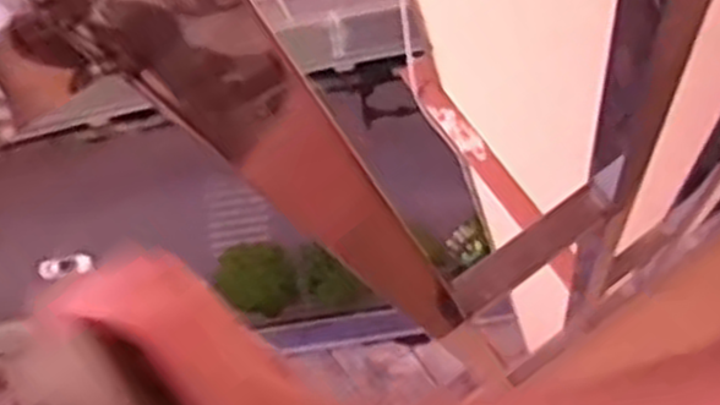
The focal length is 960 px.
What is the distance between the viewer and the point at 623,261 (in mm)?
972

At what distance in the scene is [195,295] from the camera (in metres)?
0.34

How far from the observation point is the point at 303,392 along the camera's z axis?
358mm

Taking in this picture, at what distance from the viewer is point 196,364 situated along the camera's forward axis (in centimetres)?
33.1

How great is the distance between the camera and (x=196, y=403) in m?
0.33

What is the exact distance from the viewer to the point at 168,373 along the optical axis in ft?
1.07

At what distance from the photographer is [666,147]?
2.450 feet

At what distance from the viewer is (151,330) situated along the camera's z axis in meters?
0.33

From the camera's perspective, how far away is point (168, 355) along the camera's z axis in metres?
0.33
